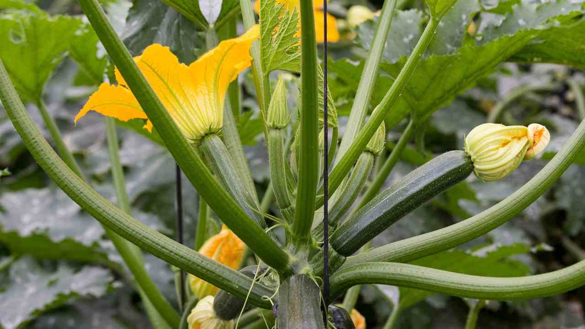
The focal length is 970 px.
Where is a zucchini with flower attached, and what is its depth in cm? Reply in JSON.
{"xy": [441, 176], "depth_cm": 87.2}
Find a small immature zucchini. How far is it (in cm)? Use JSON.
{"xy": [402, 199], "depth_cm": 87.2}
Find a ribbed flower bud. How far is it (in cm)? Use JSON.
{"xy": [503, 148], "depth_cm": 84.8}
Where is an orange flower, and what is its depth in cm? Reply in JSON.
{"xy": [180, 87], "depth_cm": 88.2}
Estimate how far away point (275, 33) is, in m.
0.889
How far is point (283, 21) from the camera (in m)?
0.880
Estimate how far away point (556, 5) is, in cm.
111.7
